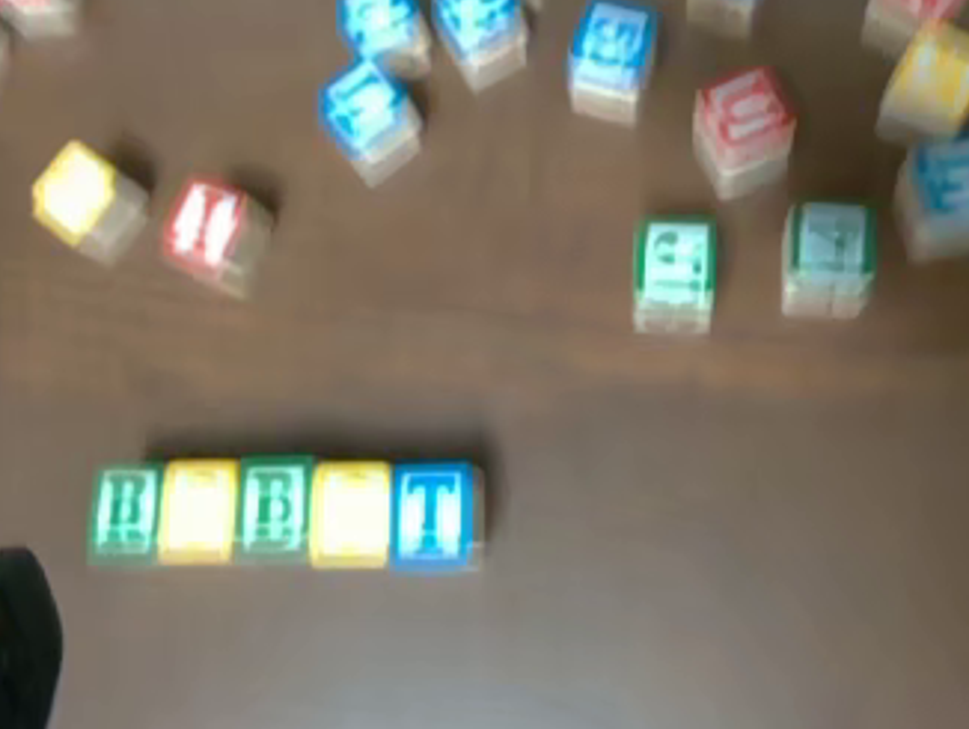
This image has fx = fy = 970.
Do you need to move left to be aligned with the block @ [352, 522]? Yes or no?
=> Yes.
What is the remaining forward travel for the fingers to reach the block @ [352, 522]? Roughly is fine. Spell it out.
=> Twenty-one centimetres.
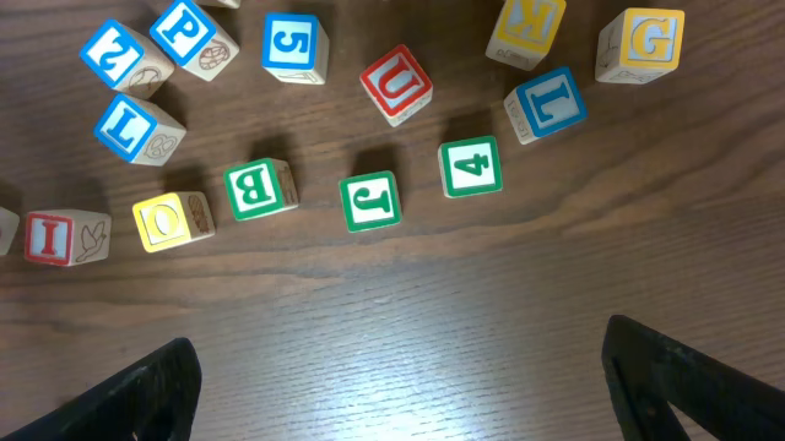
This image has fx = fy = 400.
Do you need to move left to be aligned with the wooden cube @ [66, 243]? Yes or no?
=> Yes.
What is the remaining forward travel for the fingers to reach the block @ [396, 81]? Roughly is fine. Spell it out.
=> Sixteen centimetres.
